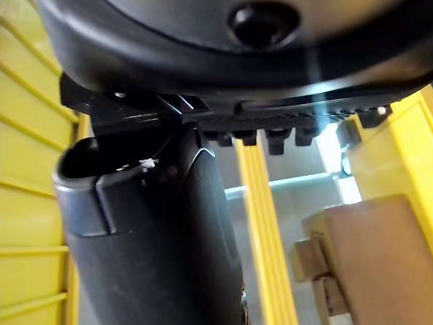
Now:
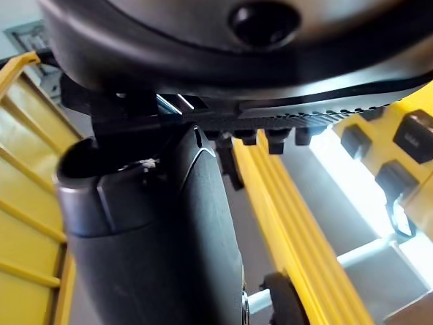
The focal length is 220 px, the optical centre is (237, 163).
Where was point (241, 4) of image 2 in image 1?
on the gripper
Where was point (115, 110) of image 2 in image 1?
on the gripper
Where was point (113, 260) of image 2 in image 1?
on the gripper
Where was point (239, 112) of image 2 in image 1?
on the gripper
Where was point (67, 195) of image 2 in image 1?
on the gripper
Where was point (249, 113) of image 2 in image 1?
on the gripper
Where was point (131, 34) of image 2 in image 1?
on the gripper
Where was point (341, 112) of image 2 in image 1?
on the gripper
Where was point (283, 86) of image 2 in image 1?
on the gripper
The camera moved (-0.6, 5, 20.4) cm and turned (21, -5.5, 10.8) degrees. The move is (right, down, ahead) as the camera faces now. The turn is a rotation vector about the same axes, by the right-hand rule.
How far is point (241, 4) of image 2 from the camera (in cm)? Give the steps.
Match in image 1: it moves with the camera, so can't triangulate
Estimated depth ~ 4.4 cm
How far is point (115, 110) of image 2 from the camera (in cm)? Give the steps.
Match in image 1: it moves with the camera, so can't triangulate
Estimated depth ~ 6.6 cm
